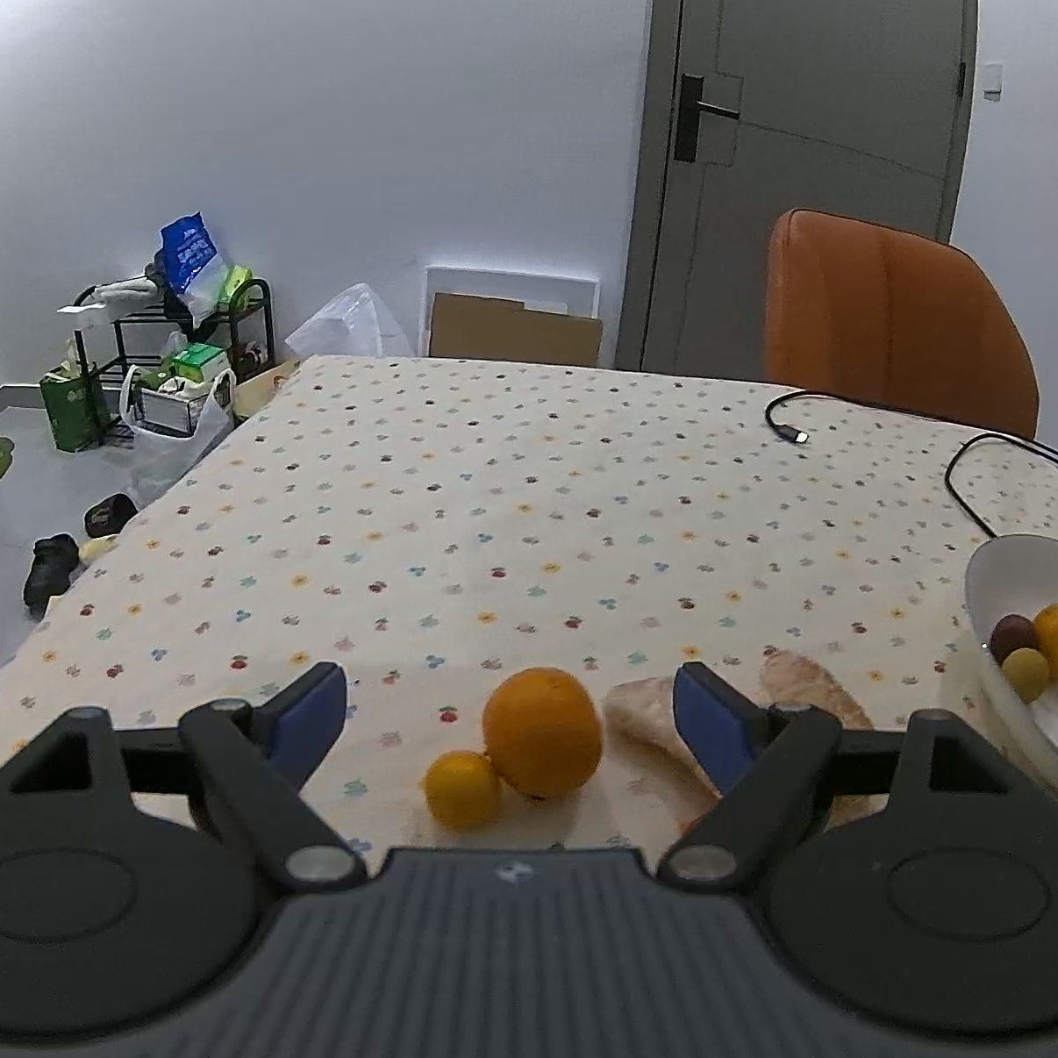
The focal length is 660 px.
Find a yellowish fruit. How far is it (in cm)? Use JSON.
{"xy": [542, 730], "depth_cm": 19.7}
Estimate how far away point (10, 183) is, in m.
1.57
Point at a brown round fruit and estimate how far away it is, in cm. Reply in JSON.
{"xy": [1014, 635], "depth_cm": 24.6}
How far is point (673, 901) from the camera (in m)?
0.05
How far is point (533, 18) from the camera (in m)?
1.29
